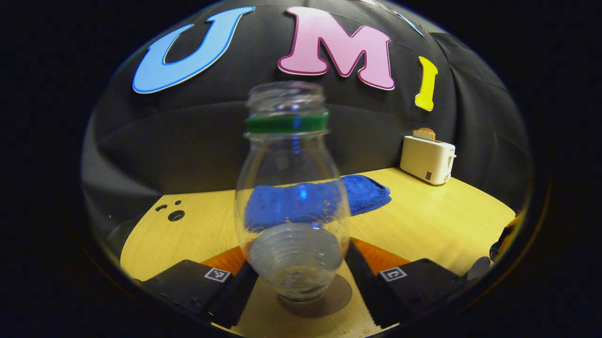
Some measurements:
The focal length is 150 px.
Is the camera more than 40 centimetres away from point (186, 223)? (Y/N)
N
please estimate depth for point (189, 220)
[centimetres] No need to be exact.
Approximately 19 centimetres
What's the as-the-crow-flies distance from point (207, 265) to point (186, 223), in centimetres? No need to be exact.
Approximately 18 centimetres
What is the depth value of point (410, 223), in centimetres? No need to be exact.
Approximately 18 centimetres
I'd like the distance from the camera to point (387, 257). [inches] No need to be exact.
Approximately 3 inches
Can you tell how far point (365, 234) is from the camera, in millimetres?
Approximately 176 millimetres
